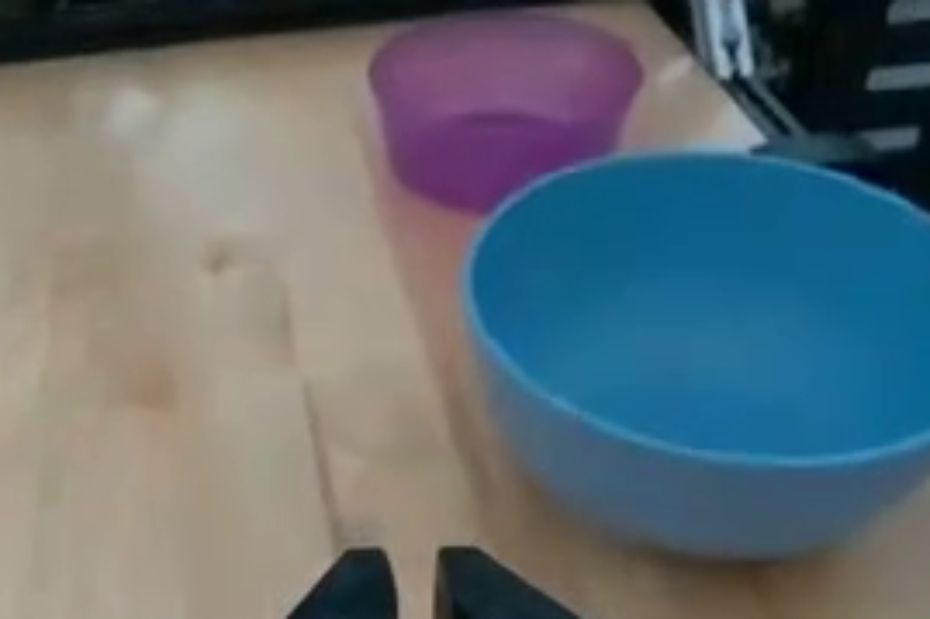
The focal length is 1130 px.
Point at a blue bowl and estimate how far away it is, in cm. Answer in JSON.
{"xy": [745, 333], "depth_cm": 37.4}
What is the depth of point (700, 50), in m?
0.576
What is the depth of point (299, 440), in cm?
38.1
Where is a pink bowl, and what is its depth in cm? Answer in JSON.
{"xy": [506, 91], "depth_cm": 51.8}
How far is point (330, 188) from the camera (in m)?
0.500
